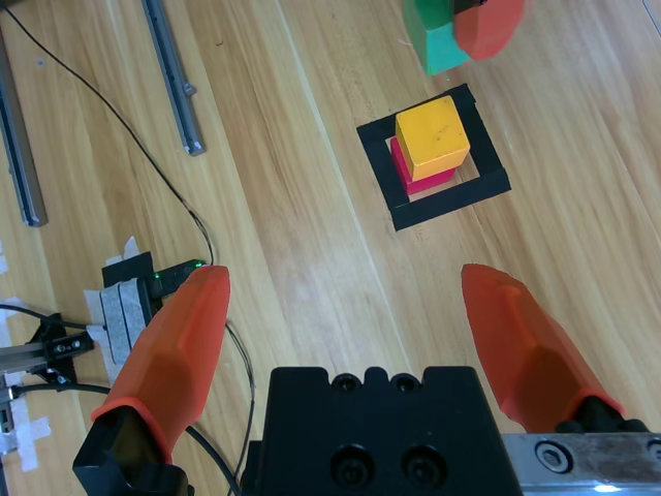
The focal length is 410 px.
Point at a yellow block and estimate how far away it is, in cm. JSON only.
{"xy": [430, 131], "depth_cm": 27.4}
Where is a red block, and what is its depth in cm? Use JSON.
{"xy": [414, 186], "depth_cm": 32.9}
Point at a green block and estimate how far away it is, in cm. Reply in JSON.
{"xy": [428, 18], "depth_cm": 17.8}
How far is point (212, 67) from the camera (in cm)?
39.9
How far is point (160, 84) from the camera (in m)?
0.408
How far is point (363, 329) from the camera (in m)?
0.349
